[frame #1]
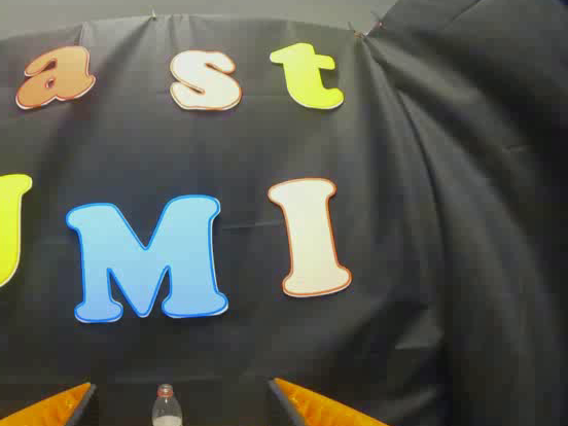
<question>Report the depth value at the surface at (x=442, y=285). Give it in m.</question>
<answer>Its depth is about 0.788 metres.</answer>
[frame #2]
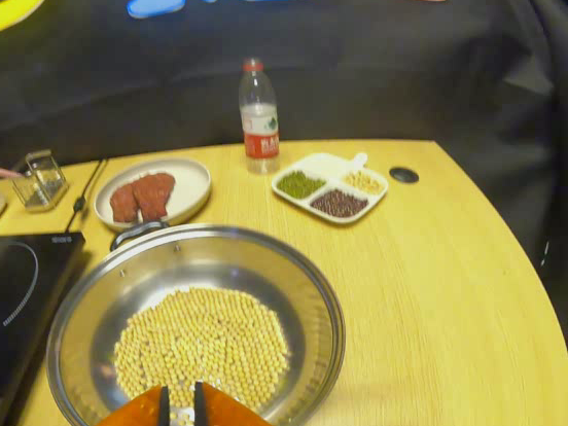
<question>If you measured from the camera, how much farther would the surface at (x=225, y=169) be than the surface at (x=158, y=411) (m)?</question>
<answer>Around 0.532 metres deeper.</answer>
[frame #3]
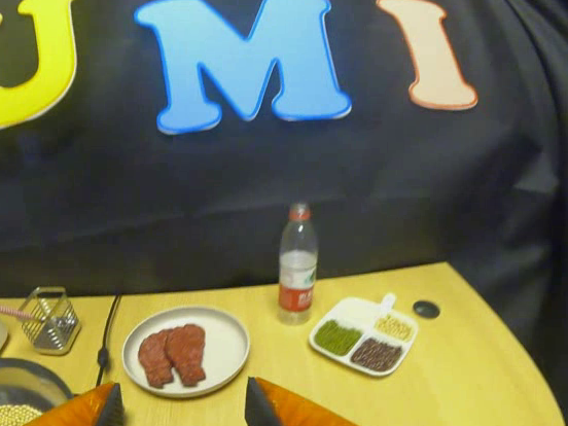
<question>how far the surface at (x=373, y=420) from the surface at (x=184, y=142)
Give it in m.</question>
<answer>approx 0.582 metres</answer>
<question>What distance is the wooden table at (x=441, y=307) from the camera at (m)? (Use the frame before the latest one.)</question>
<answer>It's roughly 0.355 metres from the lens.</answer>
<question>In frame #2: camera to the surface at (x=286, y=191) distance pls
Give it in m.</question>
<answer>The camera is 0.536 metres from the surface at (x=286, y=191).</answer>
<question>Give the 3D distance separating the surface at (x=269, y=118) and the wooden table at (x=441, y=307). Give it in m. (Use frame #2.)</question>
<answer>Close to 0.405 metres.</answer>
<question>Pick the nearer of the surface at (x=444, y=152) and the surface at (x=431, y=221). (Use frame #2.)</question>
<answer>The surface at (x=431, y=221) is the nearer one.</answer>
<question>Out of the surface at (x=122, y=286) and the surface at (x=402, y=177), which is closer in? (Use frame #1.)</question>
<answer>The surface at (x=122, y=286) is closer.</answer>
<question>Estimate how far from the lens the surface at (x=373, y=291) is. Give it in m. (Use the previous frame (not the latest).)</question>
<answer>It's roughly 0.378 metres from the lens.</answer>
